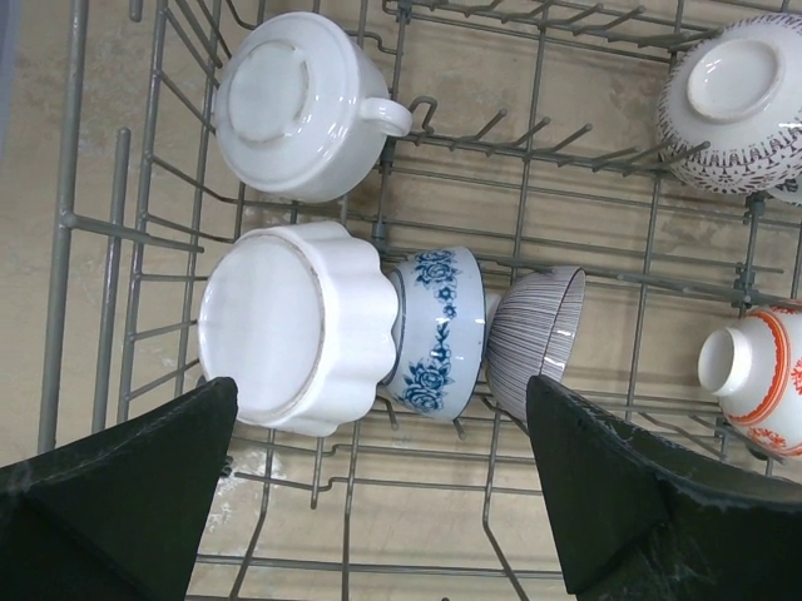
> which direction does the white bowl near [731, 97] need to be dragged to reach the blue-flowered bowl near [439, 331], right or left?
Left.
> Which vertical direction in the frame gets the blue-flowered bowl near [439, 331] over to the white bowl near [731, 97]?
Up.
